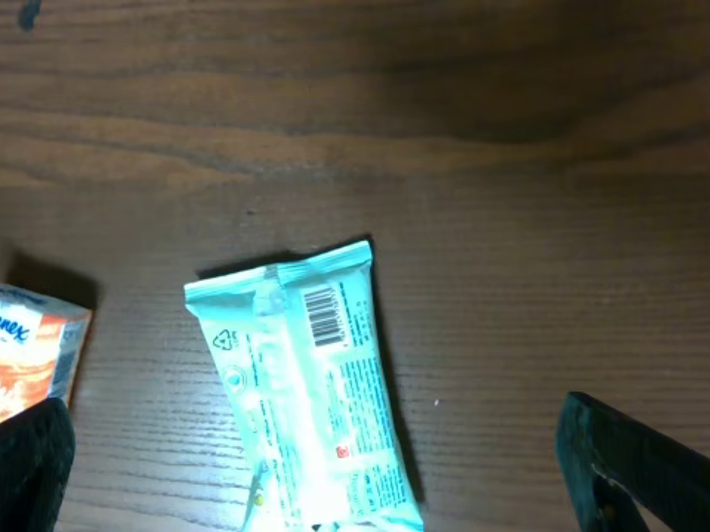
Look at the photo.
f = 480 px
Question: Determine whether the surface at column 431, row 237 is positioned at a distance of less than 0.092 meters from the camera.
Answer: no

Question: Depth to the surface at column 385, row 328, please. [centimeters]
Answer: Close to 22.3 centimeters.

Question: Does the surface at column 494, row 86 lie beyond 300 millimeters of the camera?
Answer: no

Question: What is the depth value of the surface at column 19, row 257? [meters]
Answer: Estimated at 0.225 meters.

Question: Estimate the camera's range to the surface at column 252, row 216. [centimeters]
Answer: The surface at column 252, row 216 sits about 22.0 centimeters away.

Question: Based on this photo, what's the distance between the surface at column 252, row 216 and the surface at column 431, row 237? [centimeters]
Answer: I'd say 8.2 centimeters.

